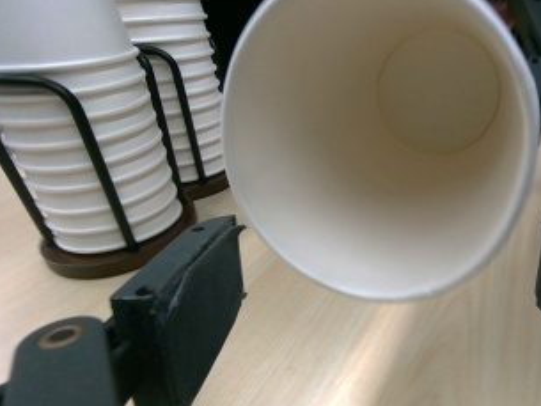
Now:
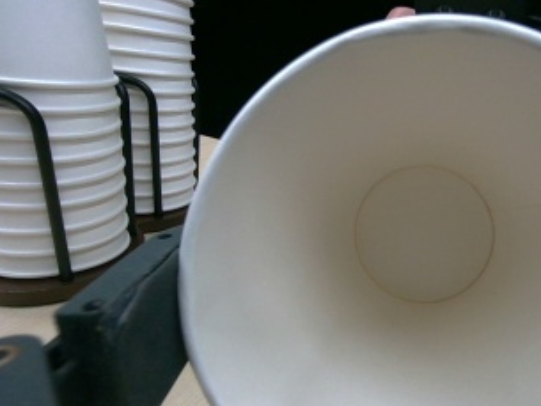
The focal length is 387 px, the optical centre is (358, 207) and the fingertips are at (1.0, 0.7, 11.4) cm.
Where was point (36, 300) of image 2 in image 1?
[112, 271]
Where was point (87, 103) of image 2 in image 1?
[115, 78]
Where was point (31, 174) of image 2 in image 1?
[80, 156]
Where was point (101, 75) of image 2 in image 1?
[121, 47]
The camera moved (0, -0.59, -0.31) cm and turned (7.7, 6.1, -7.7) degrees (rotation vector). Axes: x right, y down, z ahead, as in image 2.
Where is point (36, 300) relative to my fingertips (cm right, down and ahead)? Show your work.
Same point in image 1: (112, 271)
Lens distortion: small
With the camera's turn undone = (112, 271) rotated by (-7.7, -6.1, 7.7) degrees = (31, 293)
Parallax in y = 293 − 300 = -7 px, too small to triangulate
Depth by eye ≈ 23.5 cm
Right of the camera ≈ -19.8 cm
Down from the camera ≈ 5.7 cm
Offset = (right, down, depth) − fingertips = (-19.8, 5.7, 23.5) − (1.0, 0.7, 11.4) = (-20.8, 5.0, 12.1) cm
Between the fingers? no
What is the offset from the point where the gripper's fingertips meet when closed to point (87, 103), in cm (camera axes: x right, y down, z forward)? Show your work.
Same point in image 1: (115, 78)
Lens distortion: small, but the point shifts too little to triangulate reliably
Depth by eye ≈ 22.6 cm
Right of the camera ≈ -16.0 cm
Down from the camera ≈ -6.2 cm
Offset = (right, down, depth) − fingertips = (-16.0, -6.2, 22.6) − (1.0, 0.7, 11.4) = (-17.0, -6.9, 11.2) cm
Between the fingers? no
